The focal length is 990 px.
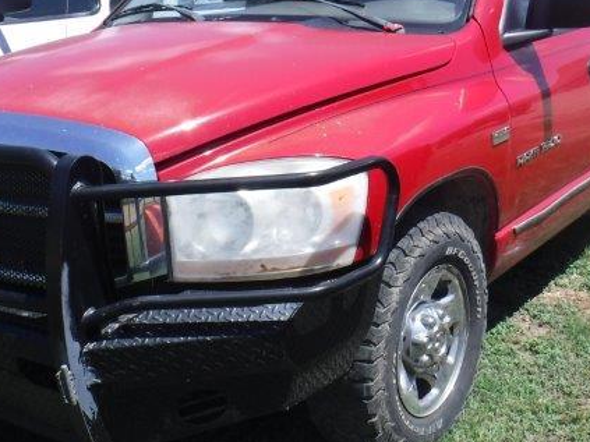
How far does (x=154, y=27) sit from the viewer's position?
3.79m

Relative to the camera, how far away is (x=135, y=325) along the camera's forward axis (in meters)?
2.49

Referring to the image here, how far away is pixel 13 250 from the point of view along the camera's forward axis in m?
2.68

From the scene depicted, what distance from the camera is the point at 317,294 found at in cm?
252

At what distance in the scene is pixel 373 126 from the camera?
9.62ft

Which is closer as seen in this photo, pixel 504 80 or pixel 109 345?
pixel 109 345

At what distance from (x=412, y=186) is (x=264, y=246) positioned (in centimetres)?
61

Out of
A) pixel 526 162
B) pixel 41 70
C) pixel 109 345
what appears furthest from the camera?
pixel 526 162

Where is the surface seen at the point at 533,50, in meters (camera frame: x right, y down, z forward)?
(0.92, -0.65, 3.85)

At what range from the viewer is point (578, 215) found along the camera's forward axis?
4.58 m

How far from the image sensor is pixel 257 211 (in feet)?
8.35

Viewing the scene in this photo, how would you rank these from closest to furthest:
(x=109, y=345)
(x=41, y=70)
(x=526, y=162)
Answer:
(x=109, y=345) < (x=41, y=70) < (x=526, y=162)

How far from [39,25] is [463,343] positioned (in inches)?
146

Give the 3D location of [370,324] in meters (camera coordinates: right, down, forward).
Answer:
(0.21, 0.29, 2.80)

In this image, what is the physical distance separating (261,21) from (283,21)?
0.08 metres

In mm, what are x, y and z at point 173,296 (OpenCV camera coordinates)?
(-308, 191, 2503)

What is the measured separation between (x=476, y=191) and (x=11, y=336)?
172 centimetres

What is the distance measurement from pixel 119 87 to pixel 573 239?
3559mm

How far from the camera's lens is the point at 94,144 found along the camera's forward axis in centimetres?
258

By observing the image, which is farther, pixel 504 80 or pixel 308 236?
pixel 504 80

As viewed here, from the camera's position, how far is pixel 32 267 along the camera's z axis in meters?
2.66

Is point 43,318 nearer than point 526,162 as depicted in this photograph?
Yes

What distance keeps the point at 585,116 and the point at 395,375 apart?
1.80 meters
